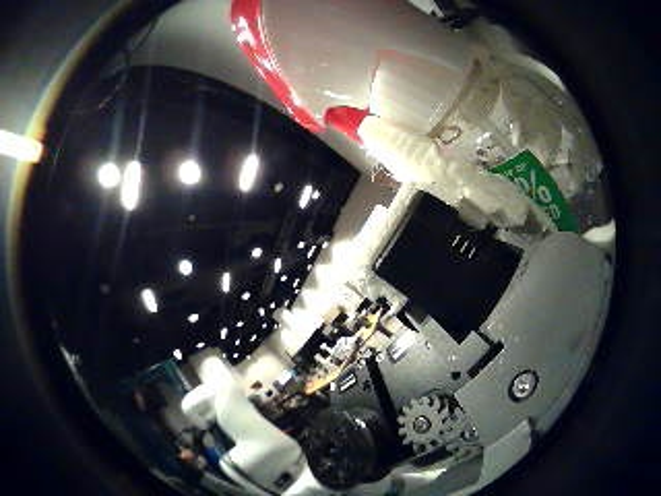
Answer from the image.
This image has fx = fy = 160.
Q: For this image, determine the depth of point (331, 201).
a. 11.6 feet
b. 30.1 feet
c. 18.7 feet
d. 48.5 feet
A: c.
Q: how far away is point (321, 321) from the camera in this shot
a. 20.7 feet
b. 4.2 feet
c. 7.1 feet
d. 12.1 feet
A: a.
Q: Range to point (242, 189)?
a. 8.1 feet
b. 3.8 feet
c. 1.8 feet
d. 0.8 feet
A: a.
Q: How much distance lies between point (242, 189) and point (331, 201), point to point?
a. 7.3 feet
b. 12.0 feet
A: b.
